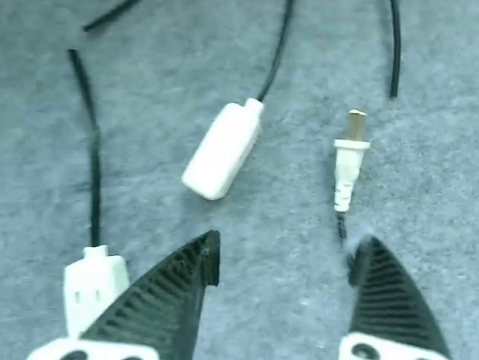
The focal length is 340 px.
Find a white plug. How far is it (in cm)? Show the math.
Position in the image: (217, 161)
Endpoints: (199, 193), (252, 98)
Size in the image = sqrt((252 - 199)^2 + (193 - 98)^2) = 109 px
Real size: about 5.9 cm
Depth = focal length * real size / size in the image = 340 * 5.9 / 109 = 18.4 cm
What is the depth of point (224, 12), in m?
0.218
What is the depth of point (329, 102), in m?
0.201
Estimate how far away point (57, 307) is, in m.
0.218
